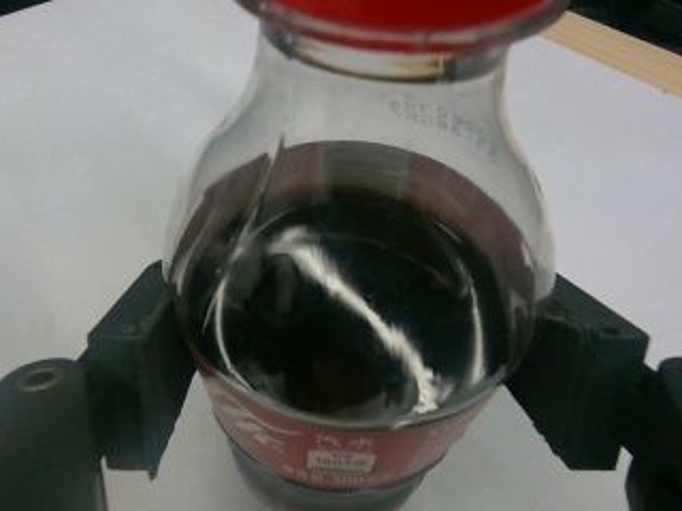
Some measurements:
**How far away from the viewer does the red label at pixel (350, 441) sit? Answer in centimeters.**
approx. 6.7 centimetres

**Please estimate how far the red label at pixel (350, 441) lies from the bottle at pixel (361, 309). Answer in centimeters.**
approx. 2.0 centimetres

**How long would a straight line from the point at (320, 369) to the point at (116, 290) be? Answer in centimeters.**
approx. 17.6 centimetres

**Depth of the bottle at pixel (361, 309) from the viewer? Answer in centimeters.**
approx. 6.4 centimetres

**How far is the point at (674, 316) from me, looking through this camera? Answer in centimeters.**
approx. 21.4 centimetres

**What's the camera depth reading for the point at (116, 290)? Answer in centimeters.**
approx. 20.7 centimetres

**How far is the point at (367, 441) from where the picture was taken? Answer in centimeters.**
approx. 6.7 centimetres

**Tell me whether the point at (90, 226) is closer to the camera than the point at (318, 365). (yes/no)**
no

